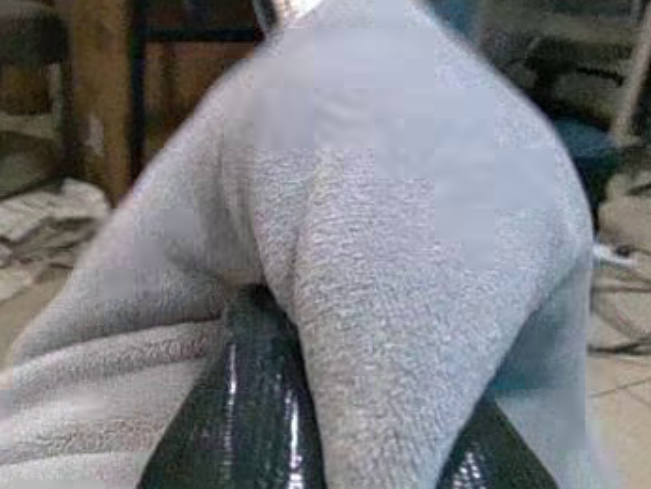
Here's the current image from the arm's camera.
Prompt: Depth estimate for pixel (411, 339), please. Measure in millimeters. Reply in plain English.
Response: I'd estimate 67 millimetres.

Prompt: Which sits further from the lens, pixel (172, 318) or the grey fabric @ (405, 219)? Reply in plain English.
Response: Pixel (172, 318) is more distant.

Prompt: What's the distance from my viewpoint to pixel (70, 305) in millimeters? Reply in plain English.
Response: It's roughly 125 millimetres from the lens.

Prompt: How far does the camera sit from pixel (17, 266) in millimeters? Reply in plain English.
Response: Depth: 1289 millimetres.

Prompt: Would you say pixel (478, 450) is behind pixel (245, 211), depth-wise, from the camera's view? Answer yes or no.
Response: No

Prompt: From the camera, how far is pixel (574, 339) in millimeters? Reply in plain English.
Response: It's 104 millimetres away.

